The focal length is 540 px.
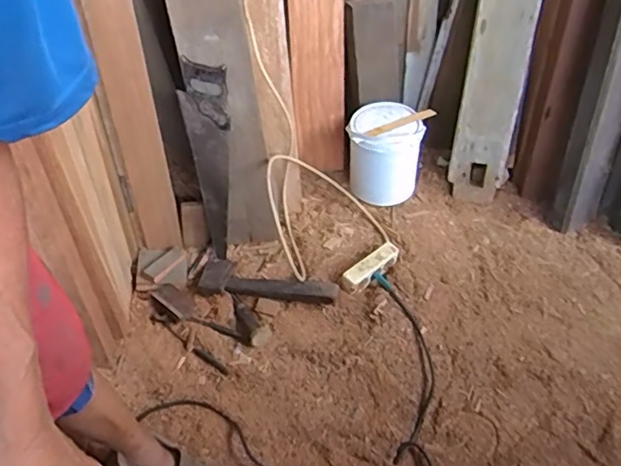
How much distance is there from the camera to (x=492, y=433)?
3.694 feet

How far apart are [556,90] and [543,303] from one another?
507 mm

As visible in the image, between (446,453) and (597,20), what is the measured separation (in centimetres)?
95.0

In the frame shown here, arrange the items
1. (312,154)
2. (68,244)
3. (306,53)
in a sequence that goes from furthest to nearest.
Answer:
(312,154) > (306,53) > (68,244)

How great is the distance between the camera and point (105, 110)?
1.084 metres

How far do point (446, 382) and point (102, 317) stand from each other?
0.725 metres

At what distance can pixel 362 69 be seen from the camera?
1376 mm

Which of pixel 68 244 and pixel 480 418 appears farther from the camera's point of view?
pixel 480 418

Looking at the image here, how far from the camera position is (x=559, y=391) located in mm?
1171

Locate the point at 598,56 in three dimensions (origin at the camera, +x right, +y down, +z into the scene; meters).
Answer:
(0.617, -0.378, 1.170)

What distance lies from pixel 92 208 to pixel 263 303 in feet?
1.365

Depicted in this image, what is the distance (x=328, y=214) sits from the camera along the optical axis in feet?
4.502

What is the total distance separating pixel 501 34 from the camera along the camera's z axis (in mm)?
1254

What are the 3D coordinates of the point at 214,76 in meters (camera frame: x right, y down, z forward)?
(-0.196, -0.321, 1.113)

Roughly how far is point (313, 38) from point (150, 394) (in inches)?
33.74

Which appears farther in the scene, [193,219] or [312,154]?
[312,154]

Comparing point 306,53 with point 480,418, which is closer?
point 480,418

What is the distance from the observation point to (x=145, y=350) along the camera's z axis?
1.145 m

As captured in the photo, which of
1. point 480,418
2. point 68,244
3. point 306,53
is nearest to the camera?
point 68,244

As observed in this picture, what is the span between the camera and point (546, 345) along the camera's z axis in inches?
47.63

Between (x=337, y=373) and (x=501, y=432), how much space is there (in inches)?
13.96

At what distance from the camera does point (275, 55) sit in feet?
4.059

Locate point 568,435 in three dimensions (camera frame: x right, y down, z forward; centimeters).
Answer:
(53.4, 42.0, 113.3)
